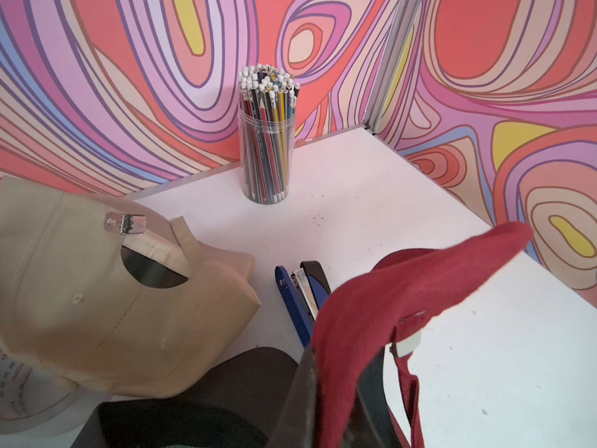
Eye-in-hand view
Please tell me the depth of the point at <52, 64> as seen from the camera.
Approximately 0.316 m.
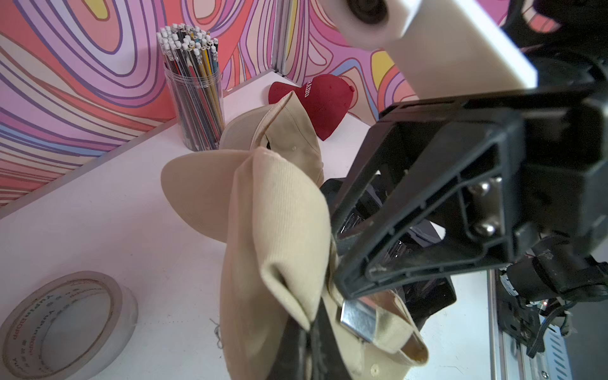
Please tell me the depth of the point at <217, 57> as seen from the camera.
Approximately 0.337 m.
